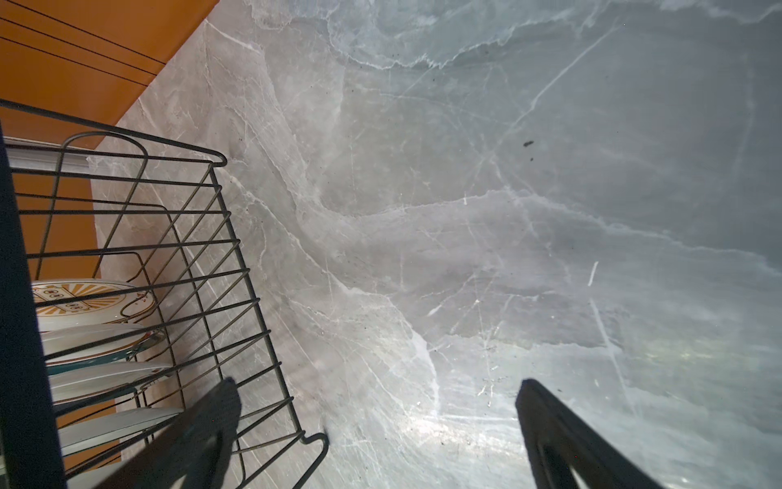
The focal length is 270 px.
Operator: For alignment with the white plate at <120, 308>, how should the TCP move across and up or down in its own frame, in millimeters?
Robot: left 337 millimetres, down 151 millimetres
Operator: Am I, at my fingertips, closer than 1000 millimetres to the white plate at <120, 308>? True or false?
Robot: true
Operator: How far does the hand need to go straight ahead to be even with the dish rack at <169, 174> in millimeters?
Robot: 312 millimetres
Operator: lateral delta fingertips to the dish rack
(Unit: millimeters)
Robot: left 286 millimetres
